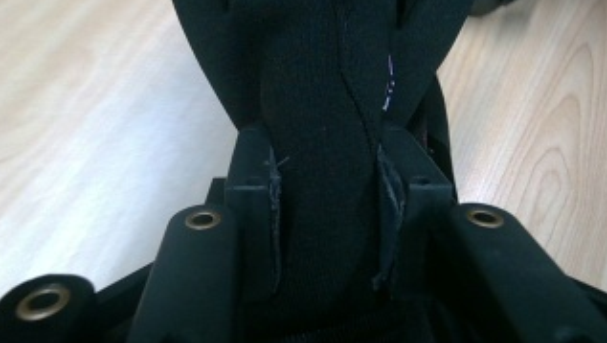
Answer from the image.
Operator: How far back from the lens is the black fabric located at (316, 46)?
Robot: 0.094 m
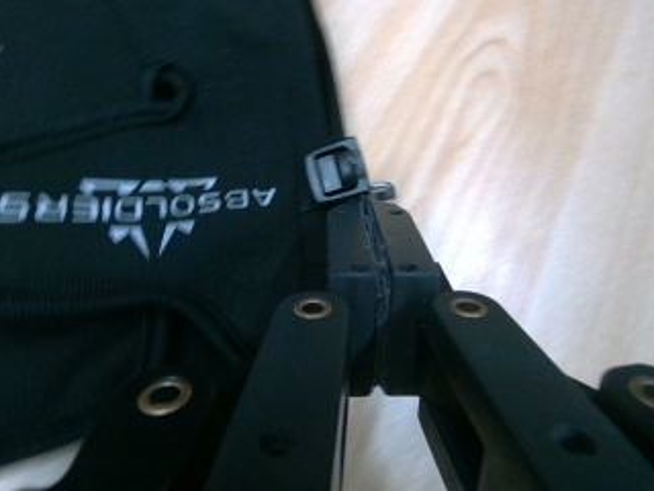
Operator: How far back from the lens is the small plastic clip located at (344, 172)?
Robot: 0.106 m
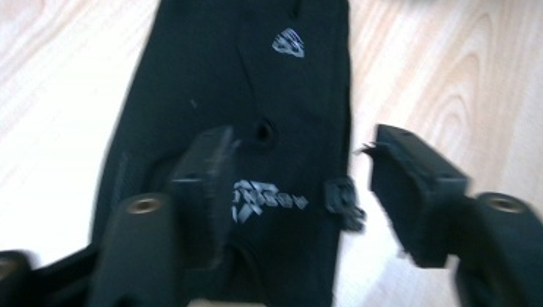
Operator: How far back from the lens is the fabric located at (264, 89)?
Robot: 0.167 m
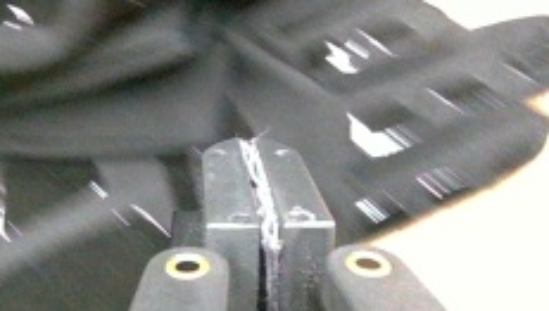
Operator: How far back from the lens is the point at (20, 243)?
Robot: 0.118 m
